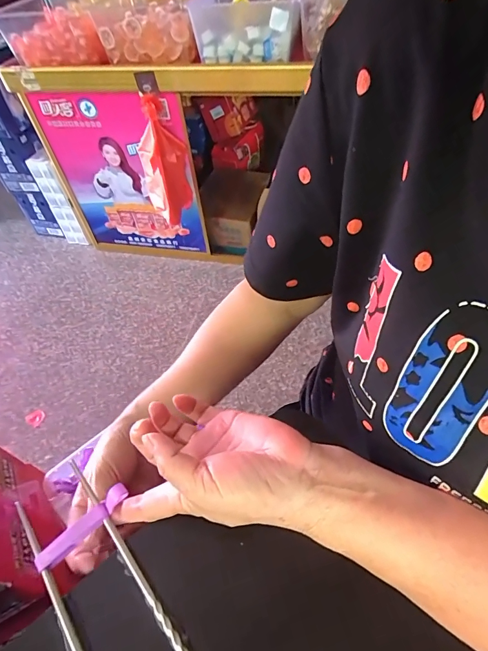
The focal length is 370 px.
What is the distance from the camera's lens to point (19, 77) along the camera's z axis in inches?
49.49

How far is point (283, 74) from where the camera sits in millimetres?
1026

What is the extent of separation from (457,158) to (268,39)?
1.165 meters

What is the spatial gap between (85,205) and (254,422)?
168.6cm

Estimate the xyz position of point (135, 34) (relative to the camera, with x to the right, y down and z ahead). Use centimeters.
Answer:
(-32.5, -86.9, 109.9)

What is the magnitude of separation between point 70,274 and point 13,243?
534 mm

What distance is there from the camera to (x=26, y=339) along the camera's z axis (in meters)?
1.488

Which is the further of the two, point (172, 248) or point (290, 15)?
point (172, 248)

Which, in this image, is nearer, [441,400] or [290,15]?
[441,400]

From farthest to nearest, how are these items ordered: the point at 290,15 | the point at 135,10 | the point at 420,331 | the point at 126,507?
the point at 135,10, the point at 290,15, the point at 126,507, the point at 420,331

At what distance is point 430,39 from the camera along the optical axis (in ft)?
0.526

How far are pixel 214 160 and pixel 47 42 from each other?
836mm

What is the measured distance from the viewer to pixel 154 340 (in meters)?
1.387

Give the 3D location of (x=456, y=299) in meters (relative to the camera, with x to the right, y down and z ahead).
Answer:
(0.112, -0.014, 0.193)

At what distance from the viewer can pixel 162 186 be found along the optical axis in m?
1.326

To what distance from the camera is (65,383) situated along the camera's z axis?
51.19 inches

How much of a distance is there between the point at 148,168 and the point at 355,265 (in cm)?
129.2

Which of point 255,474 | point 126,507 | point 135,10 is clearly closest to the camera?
point 255,474

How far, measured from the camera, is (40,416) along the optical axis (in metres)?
1.233

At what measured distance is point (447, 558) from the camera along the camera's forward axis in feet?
0.650

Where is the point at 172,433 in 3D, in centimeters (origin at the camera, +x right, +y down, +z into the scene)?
(-5.7, 8.5, 29.2)

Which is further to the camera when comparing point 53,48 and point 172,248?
point 172,248

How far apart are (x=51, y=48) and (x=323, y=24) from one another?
872 mm
